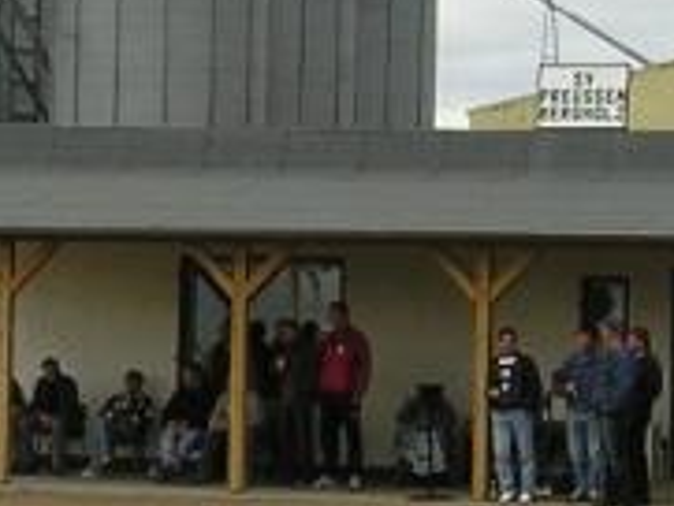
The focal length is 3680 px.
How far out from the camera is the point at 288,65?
4967 centimetres

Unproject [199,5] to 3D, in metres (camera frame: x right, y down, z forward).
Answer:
(-1.80, -3.24, 48.41)

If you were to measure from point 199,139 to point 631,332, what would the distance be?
626cm

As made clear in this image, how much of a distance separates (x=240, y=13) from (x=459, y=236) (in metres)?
16.7

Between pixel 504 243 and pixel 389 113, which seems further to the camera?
pixel 389 113

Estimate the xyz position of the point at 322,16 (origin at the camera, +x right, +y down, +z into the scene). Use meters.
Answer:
(-0.20, -3.22, 50.27)

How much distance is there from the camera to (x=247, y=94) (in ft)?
161

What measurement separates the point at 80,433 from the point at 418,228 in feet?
17.7

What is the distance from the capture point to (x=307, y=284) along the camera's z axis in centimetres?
3625

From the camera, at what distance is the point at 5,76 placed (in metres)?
50.2

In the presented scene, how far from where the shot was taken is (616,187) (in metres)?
34.3

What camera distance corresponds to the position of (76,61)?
49041 millimetres

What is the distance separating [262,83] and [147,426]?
1392cm

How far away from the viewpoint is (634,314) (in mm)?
35050

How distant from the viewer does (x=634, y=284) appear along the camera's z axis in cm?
3500

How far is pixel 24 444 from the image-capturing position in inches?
1428

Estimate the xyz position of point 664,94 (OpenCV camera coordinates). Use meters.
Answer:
(6.71, -3.24, 75.32)

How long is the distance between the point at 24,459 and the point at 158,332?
186 cm

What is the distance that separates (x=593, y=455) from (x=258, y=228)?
3.63 metres

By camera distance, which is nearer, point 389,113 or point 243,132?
point 243,132
